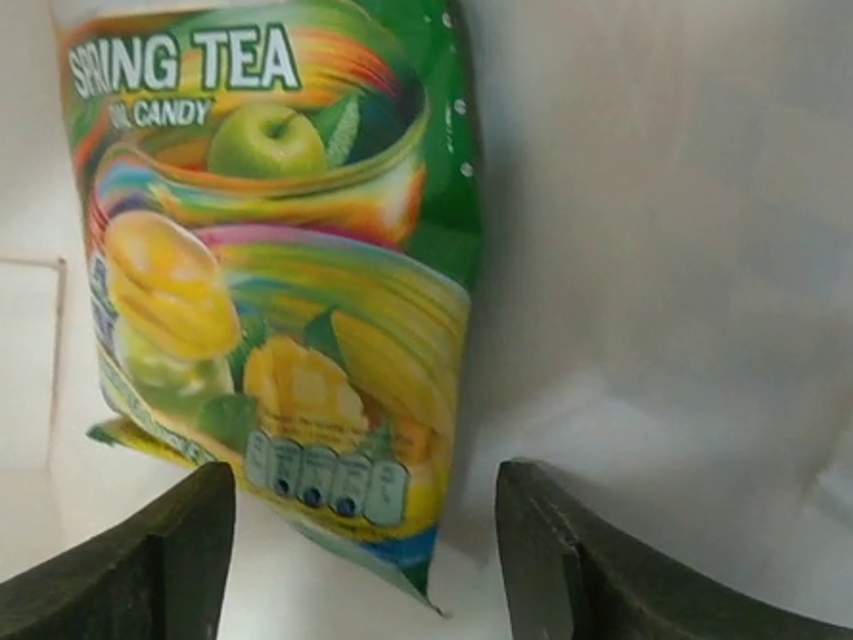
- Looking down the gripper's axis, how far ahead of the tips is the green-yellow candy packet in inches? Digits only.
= 1.1
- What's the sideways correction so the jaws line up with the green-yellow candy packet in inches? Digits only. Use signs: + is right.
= -0.7
